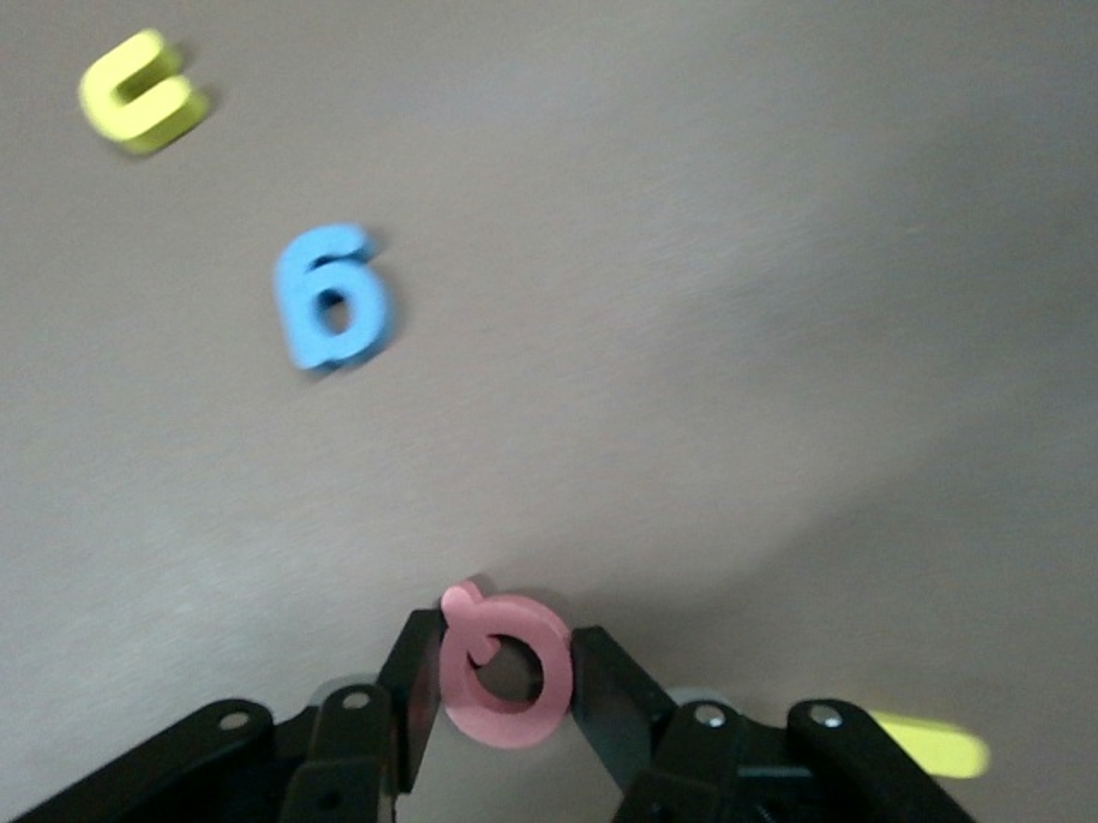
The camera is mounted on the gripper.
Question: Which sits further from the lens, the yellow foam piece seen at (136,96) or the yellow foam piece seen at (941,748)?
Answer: the yellow foam piece seen at (136,96)

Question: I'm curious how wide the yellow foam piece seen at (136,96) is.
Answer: 2.6 centimetres

